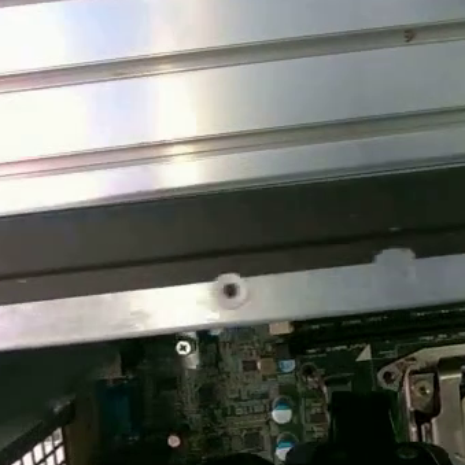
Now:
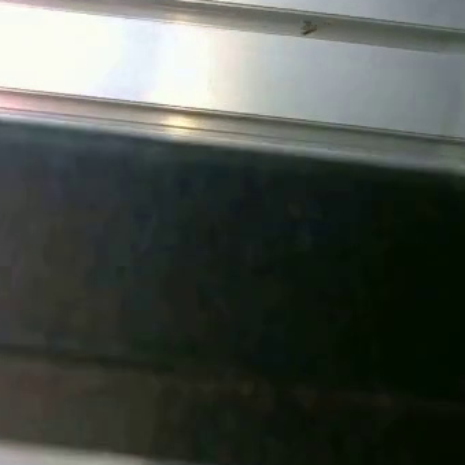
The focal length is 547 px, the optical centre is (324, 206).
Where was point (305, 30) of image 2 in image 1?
[407, 39]
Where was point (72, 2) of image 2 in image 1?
[221, 58]
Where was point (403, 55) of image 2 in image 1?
out of view
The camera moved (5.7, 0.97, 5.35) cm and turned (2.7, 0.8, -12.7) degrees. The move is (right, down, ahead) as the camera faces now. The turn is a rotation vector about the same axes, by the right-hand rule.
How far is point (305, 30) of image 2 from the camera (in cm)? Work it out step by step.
In image 1: (407, 39)
Lens distortion: small
Without the rotation = (407, 39) rotated by (-2.7, -0.8, 12.7) degrees = (430, 88)
Disparity in x = 430 − 305 = 125 px
Pixels from centre = 430 − 324 = 106 px
Depth = (focal length × move right − pixels from centre × move ahead) / disparity = (547 × 5.7 − 106 × 5.35) / 125 = (3117.9 − 567.1) / 125 = 2550.8 / 125 = 20.4 cm
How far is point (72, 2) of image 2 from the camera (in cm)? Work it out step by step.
In image 1: (221, 58)
Lens distortion: small
Without the rotation = (221, 58) rotated by (-2.7, -0.8, 12.7) degrees = (246, 65)
Disparity in x = 246 − 72 = 174 px
Pixels from centre = 246 − 324 = -78 px
Depth = (focal length × move right − pixels from centre × move ahead) / disparity = (547 × 5.7 − (-78) × 5.35) / 174 = (3117.9 − (-417.3)) / 174 = 3535.2 / 174 = 20.3 cm
